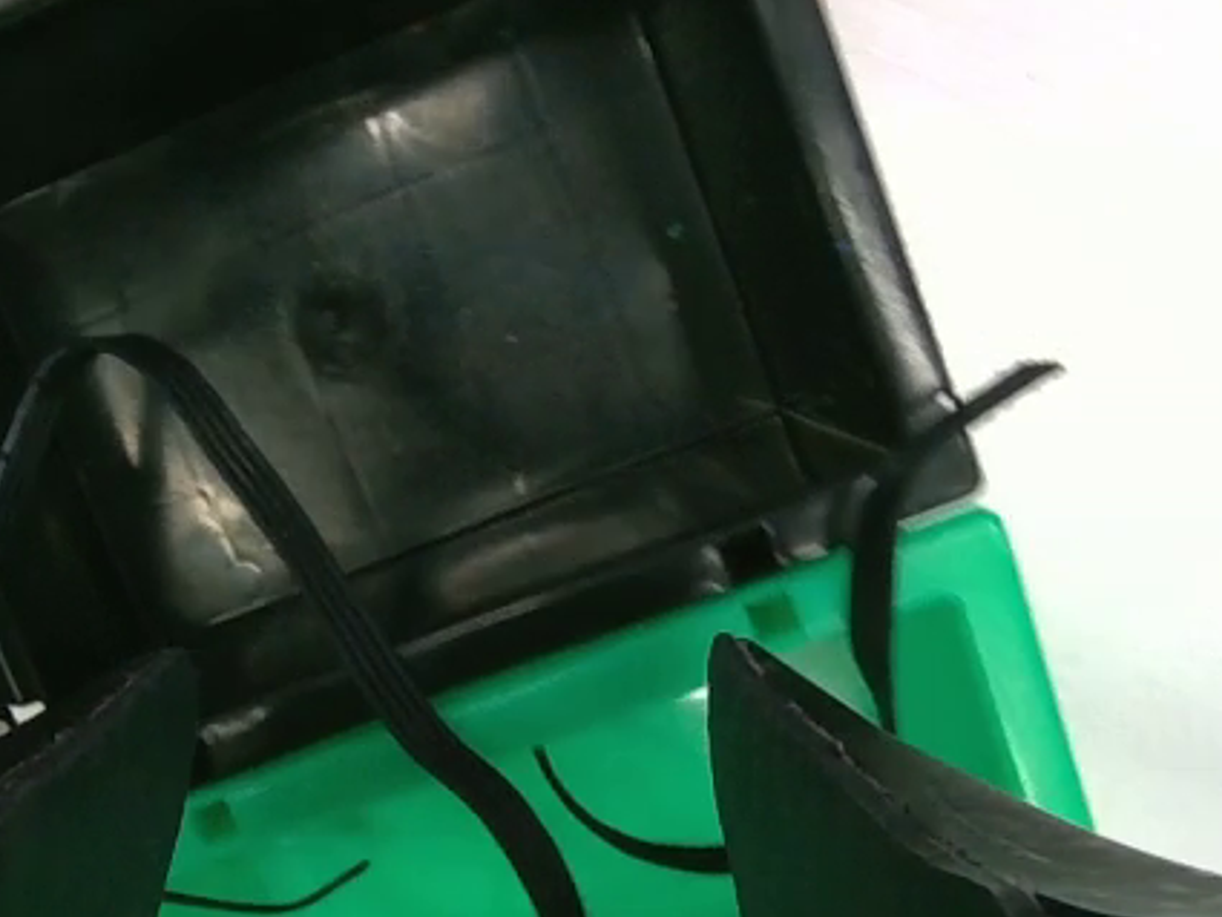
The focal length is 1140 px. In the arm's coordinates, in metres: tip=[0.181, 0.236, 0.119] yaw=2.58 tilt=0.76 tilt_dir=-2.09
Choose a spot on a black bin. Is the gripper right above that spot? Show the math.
Black bin: pixel (455, 127)
Where the gripper would land: (460, 633)
Gap right in the picture ~ -0.005 m
Gap up in the picture ~ 0.089 m
Picture right, in the arm's axes = (cos(yaw), sin(yaw)) = (cos(2.58), sin(2.58)) = (-0.846, 0.533)
Picture up, in the arm's axes = (-sin(yaw), cos(yaw)) = (-0.533, -0.846)
Move = gap right * picture right + gap up * picture up = -0.005 * (-0.846, 0.533) + 0.089 * (-0.533, -0.846) = (-0.043, -0.078) m
Target = tip + move = (0.181, 0.236) + (-0.043, -0.078) = (0.138, 0.158) m
Distance to move = sqrt((-0.043)**2 + (-0.078)**2) = 0.089 m
Lined up (within 0.02 m)? 0.089 >= 0.02, so no
